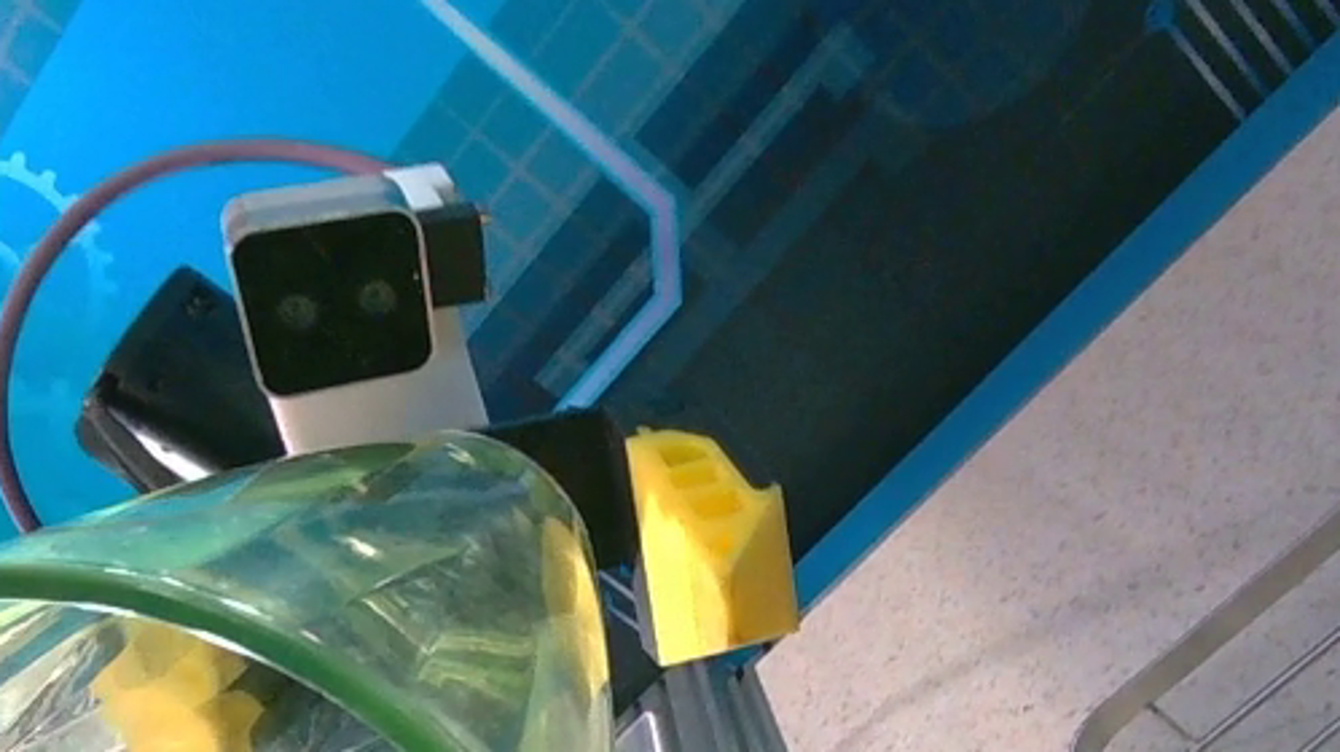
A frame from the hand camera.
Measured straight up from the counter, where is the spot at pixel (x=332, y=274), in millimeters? 391
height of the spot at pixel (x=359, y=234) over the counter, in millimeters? 391
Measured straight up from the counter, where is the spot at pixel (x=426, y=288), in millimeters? 372
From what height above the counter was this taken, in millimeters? 390
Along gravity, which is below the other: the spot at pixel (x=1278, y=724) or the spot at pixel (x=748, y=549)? spot at pixel (x=1278, y=724)
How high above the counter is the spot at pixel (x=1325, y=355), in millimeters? 0
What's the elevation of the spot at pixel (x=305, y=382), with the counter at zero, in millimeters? 381
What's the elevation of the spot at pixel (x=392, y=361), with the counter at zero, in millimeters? 368
